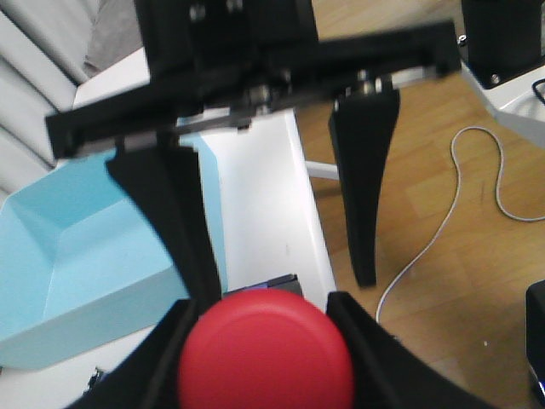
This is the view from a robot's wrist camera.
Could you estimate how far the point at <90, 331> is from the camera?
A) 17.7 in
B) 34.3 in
A
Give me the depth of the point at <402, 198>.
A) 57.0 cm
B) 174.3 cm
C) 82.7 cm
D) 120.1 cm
D
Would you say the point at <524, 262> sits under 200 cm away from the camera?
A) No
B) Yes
B
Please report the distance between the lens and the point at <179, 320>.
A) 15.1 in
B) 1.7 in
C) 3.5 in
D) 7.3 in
C
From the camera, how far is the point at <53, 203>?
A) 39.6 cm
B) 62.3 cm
B
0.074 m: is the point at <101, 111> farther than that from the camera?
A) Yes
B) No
A
